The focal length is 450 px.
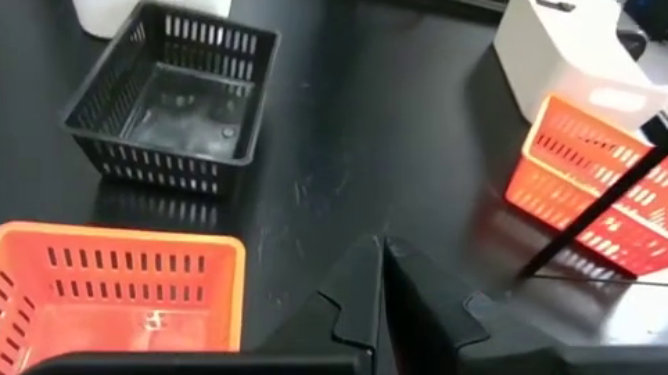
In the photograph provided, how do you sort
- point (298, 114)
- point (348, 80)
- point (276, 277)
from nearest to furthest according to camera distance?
point (276, 277) < point (298, 114) < point (348, 80)

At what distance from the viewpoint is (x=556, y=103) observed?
404mm

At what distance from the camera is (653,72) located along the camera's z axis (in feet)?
8.806

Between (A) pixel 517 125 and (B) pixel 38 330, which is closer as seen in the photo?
(B) pixel 38 330

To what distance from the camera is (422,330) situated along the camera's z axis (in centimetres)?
7.0

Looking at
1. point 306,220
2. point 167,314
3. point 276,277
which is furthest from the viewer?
point 306,220

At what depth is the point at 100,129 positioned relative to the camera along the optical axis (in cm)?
30.2

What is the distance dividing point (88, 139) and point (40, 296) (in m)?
0.089

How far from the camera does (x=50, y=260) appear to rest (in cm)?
22.5

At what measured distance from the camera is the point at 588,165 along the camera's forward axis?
0.418 m

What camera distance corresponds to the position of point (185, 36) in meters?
0.372

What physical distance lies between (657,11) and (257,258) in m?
3.687

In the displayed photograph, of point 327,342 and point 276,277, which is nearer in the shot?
point 327,342

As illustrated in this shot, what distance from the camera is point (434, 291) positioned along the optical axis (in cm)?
7.4

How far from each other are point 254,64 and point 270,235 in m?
0.160

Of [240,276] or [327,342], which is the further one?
[240,276]

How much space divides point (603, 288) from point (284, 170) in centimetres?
26.5

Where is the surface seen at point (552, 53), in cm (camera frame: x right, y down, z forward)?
(20.8, -12.8, 42.3)

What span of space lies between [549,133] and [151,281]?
1.195 feet

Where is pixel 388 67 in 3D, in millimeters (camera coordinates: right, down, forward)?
(58, -127, 473)

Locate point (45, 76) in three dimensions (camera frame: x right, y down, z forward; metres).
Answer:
(-0.224, -0.086, 0.354)

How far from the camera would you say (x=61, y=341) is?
0.774 ft

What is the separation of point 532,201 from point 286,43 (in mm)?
278
